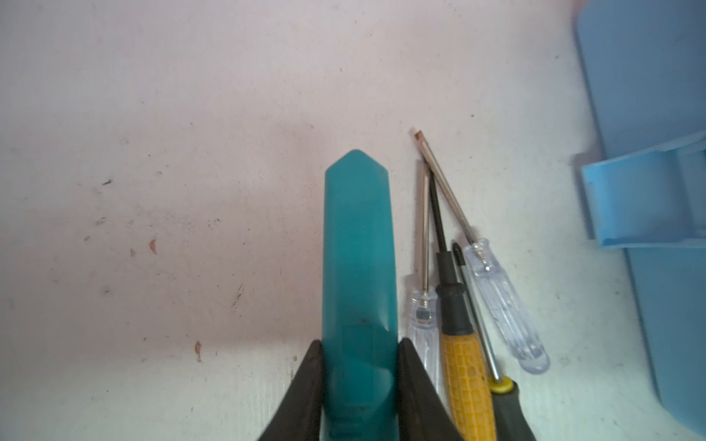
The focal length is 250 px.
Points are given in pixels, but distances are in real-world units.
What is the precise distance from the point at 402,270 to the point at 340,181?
0.082 metres

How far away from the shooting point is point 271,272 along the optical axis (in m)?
0.148

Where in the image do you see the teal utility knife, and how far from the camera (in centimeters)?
(357, 236), 8.6 centimeters

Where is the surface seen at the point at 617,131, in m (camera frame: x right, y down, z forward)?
(0.155, -0.047, 0.146)

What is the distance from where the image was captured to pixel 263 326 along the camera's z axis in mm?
145

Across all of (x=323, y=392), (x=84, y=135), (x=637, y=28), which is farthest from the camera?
(x=84, y=135)

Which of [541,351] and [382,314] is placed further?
[541,351]

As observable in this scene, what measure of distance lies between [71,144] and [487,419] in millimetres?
280

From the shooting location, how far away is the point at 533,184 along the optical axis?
15.7 cm

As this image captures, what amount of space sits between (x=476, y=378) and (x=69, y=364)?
8.93 inches

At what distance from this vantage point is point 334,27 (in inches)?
6.40

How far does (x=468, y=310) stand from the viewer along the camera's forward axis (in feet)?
0.484

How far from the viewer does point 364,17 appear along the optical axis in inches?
6.44

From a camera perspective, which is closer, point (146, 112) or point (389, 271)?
point (389, 271)

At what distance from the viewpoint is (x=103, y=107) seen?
0.507ft

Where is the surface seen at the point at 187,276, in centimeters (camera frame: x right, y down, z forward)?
(-10.0, 3.3, 14.7)

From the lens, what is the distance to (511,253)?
0.153 m

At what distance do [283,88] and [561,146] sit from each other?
0.599 ft
